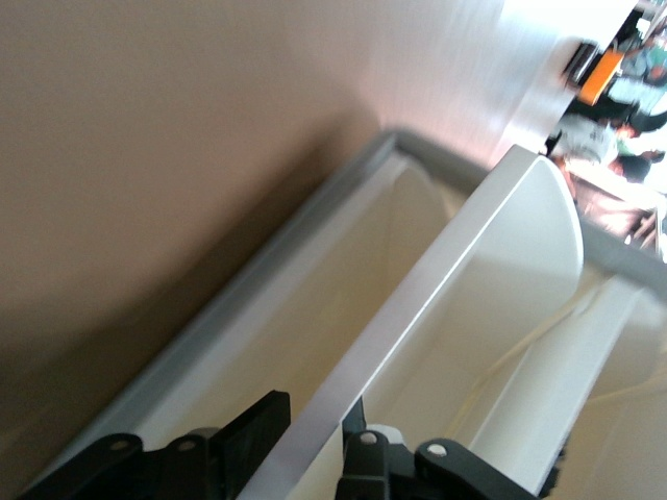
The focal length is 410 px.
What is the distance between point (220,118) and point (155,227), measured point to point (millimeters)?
44 mm
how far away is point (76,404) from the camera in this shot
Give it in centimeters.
15.8 cm
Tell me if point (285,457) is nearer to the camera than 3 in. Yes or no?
no
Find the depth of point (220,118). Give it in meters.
0.135 m
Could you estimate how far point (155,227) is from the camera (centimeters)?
14.0 cm
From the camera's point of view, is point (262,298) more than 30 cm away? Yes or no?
no
